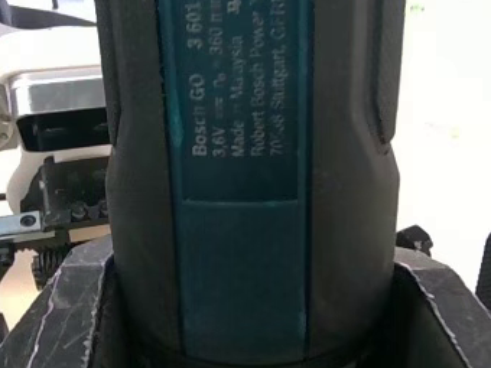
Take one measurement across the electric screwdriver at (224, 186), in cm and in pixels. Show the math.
True span ≈ 3.5 cm
Edge pixels: (107, 186), (397, 186)
Span in pixels = 397 - 107 = 290 px
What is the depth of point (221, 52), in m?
0.059
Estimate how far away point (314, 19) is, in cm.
5.8
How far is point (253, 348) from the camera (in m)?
0.068
